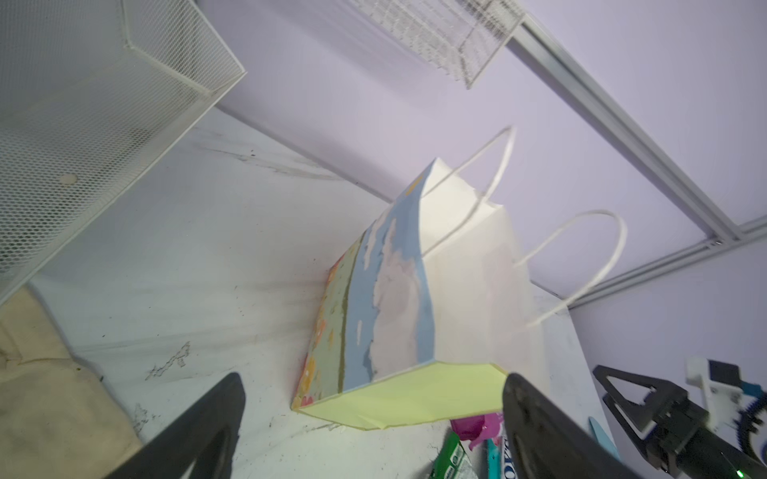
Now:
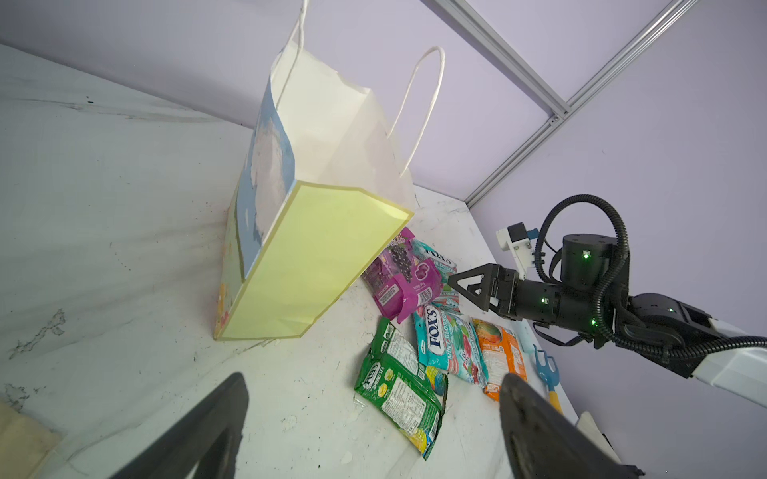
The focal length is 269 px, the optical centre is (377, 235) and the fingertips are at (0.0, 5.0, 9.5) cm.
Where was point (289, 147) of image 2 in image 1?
[429, 307]
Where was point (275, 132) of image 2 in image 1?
[416, 280]
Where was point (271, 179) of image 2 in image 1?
[401, 325]
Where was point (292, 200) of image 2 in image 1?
[422, 368]
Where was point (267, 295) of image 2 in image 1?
[355, 405]
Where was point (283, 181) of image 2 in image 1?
[415, 341]
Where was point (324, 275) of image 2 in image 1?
[416, 407]
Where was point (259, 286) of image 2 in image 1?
[353, 398]
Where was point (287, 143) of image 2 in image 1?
[427, 300]
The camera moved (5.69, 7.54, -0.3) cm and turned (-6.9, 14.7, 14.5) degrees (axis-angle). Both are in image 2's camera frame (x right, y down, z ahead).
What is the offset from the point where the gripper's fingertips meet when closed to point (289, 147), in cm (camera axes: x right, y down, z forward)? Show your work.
Match in image 1: (429, 307)
Lens distortion: small, but non-square pixels can throw off triangulation
Depth ≈ 18.8 cm
Right of the camera ≈ -6.2 cm
Down from the camera ≈ -5.8 cm
Offset = (right, down, depth) - fingertips = (-6.2, -5.8, 18.8) - (0.0, 5.0, 9.5) = (-6.2, -10.8, 9.3) cm
Between the fingers? no
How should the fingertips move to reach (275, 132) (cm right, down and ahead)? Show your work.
Match in image 1: (416, 280)
Lens distortion: small, but non-square pixels can throw off triangulation
Depth ≈ 20.0 cm
Right of the camera ≈ -7.6 cm
Down from the camera ≈ -7.2 cm
Offset = (right, down, depth) - fingertips = (-7.6, -7.2, 20.0) - (0.0, 5.0, 9.5) = (-7.6, -12.2, 10.5) cm
Between the fingers? no
